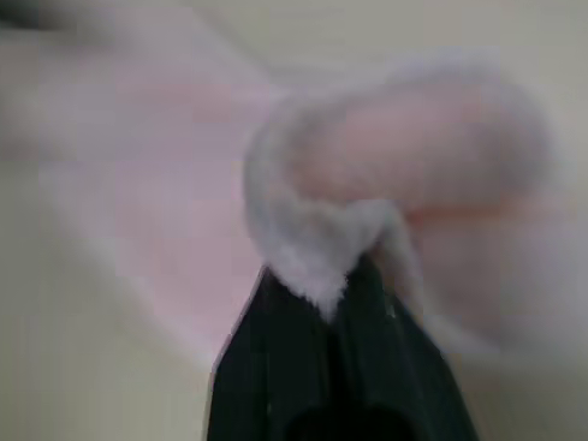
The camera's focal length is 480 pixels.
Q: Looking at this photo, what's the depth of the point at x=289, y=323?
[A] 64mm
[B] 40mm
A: [A] 64mm
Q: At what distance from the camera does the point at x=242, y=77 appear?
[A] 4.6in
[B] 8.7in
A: [B] 8.7in
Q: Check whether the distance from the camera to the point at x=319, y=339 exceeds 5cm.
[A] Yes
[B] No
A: [A] Yes
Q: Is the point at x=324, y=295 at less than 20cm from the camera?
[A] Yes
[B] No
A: [A] Yes
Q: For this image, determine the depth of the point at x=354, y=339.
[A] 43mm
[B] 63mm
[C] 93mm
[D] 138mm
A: [B] 63mm
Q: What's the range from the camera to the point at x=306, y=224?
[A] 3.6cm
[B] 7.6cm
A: [B] 7.6cm
